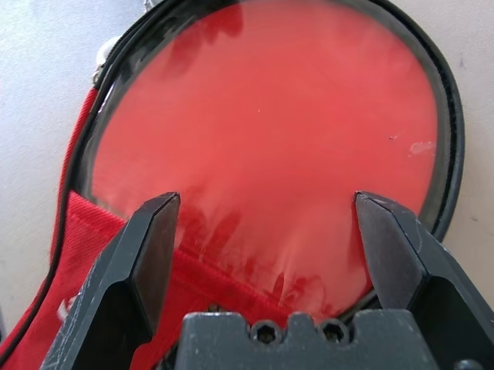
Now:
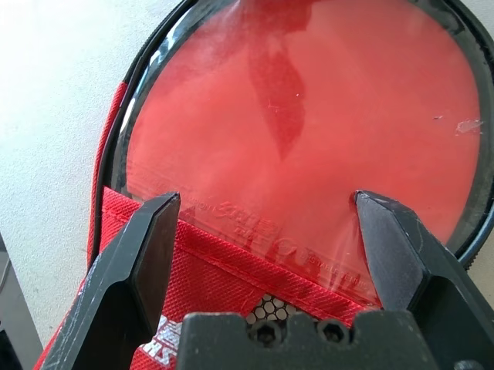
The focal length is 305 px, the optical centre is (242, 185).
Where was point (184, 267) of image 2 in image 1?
hidden
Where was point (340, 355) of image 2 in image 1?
on the gripper
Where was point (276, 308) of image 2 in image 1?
hidden
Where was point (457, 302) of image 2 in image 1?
on the gripper
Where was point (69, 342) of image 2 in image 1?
on the gripper
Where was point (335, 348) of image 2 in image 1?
on the gripper
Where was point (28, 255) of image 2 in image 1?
out of view
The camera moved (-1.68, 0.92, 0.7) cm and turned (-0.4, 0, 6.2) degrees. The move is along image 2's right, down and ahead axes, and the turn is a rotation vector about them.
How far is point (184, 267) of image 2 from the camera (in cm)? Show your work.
Same point in image 1: hidden, so can't triangulate
Depth ≈ 12.5 cm
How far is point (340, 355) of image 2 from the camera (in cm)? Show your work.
Same point in image 1: it moves with the camera, so can't triangulate
Depth ≈ 5.4 cm
